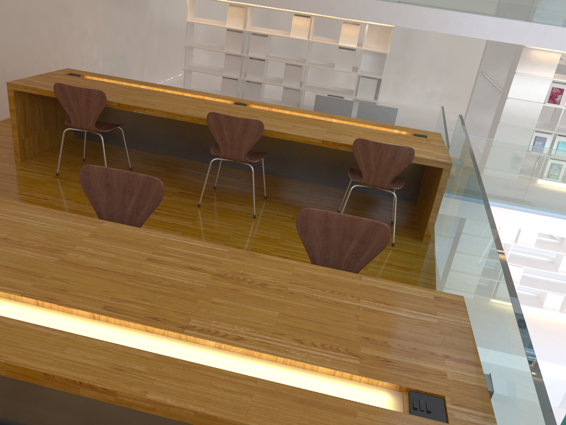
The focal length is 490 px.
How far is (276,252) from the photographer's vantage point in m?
3.05

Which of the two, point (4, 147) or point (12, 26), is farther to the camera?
point (12, 26)

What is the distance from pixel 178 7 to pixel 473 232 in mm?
9154

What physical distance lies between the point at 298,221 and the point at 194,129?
2430 millimetres

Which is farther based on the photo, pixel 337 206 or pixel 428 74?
pixel 428 74

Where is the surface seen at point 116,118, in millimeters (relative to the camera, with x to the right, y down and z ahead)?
(-1453, -824, 4288)

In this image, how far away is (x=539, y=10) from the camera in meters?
5.10

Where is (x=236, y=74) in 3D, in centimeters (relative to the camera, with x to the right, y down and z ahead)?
(-68, -200, 712)

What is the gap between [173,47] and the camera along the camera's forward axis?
9.94m

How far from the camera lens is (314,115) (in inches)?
151

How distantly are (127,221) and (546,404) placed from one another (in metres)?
1.72

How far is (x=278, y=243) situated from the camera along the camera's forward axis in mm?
3153

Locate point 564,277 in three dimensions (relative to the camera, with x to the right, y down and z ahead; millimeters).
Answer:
(5556, 1281, 9671)

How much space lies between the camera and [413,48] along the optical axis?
33.9 ft

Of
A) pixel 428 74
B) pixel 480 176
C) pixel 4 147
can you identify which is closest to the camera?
pixel 480 176

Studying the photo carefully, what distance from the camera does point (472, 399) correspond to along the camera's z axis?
4.20 ft

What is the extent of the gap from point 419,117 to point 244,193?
22.8 ft

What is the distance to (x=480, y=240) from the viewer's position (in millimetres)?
2022

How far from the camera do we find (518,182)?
5.87m

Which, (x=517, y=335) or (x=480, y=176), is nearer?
(x=517, y=335)

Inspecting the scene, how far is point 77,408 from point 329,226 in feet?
3.78

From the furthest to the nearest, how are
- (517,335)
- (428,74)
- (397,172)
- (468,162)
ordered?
(428,74) > (397,172) > (468,162) > (517,335)

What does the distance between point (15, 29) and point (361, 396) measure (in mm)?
5868
